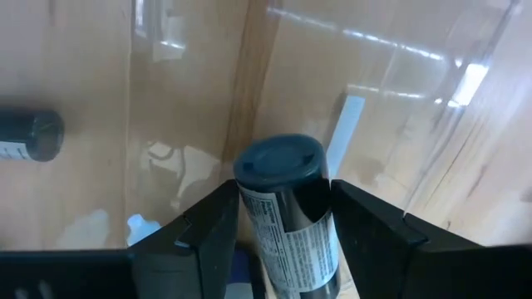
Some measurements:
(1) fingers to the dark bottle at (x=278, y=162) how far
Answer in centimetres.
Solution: Roughly 1.9 centimetres.
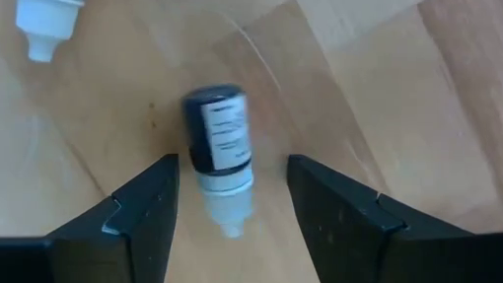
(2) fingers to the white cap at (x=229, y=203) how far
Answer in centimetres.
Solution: Roughly 1.3 centimetres.
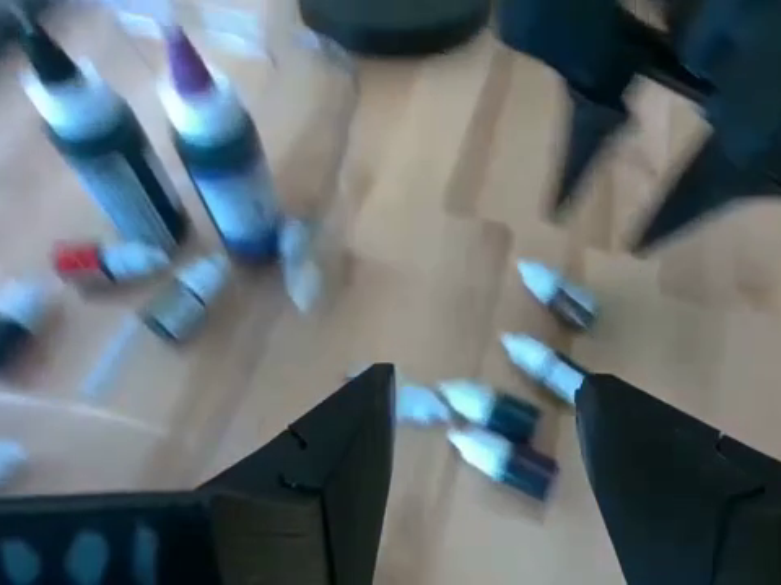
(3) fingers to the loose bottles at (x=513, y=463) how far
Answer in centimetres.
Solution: Roughly 12.8 centimetres.
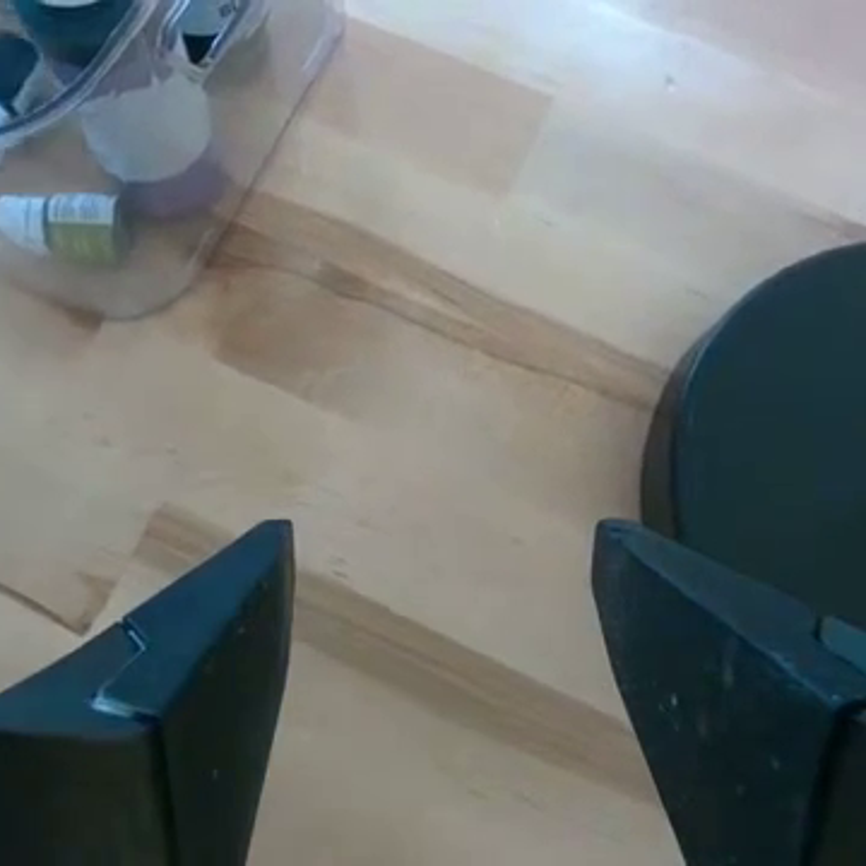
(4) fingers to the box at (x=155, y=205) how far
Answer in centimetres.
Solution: Roughly 17.4 centimetres.
